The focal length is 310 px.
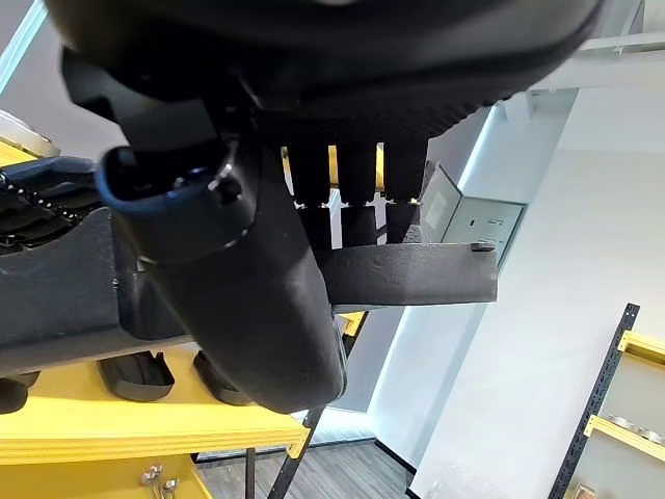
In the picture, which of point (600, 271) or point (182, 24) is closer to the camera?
point (182, 24)

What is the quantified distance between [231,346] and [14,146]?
552mm

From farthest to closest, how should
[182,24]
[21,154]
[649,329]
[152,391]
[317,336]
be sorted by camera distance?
[649,329] > [152,391] > [21,154] > [317,336] > [182,24]

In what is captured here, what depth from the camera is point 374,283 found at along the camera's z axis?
9.8cm

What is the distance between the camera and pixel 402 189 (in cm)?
10.5

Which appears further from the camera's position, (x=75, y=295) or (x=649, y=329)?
(x=649, y=329)

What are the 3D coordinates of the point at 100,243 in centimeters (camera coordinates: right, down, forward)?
(-6.4, -0.4, 8.7)

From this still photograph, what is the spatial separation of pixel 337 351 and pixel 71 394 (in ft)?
2.460

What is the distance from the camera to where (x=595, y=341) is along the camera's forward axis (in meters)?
1.414

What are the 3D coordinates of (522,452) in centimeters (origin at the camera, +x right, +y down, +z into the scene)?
(85.6, 87.5, 142.1)

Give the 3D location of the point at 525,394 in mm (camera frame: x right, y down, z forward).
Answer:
(922, 648, 1508)

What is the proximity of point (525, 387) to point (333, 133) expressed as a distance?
6.038 ft

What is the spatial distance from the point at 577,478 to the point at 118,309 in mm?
1677

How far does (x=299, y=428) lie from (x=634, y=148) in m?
2.110

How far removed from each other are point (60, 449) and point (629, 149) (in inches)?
96.97

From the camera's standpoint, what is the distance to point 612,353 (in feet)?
4.297

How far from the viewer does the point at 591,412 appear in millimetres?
1264

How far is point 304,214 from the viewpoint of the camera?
0.110 meters

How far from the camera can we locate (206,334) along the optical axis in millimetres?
65

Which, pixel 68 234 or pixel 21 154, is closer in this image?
pixel 68 234

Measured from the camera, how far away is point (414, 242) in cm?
11.0

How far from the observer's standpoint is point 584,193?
1716mm

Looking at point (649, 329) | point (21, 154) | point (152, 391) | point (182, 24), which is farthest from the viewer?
point (649, 329)
